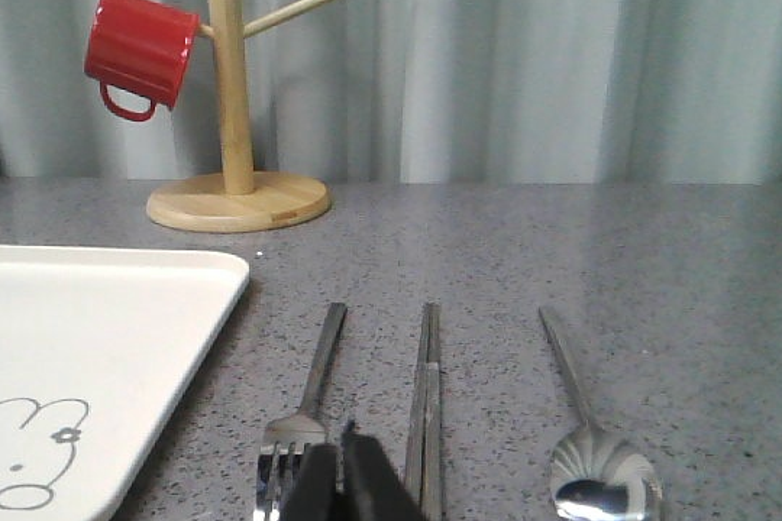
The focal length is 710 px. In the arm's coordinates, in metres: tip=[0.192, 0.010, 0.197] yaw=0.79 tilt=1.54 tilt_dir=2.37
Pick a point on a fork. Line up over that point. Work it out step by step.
Fork: at (300, 424)
Spot straight below the gripper: below the picture
Gap right in the picture ≈ -0.018 m
Gap up in the picture ≈ 0.135 m
Picture right, in the arm's axes = (cos(yaw), sin(yaw)) = (cos(0.79), sin(0.79)) = (0.704, 0.710)
Picture up, in the arm's axes = (-sin(yaw), cos(yaw)) = (-0.710, 0.704)
Move = gap right * picture right + gap up * picture up = -0.018 * (0.704, 0.710) + 0.135 * (-0.710, 0.704) = (-0.109, 0.082) m
New position = tip + move = (0.192, 0.010) + (-0.109, 0.082) = (0.083, 0.092) m
Distance to move = sqrt((-0.109)^2 + 0.082^2) = 0.136 m
Lined up before the move (within 0.02 m)? 0.136 >= 0.02, so no
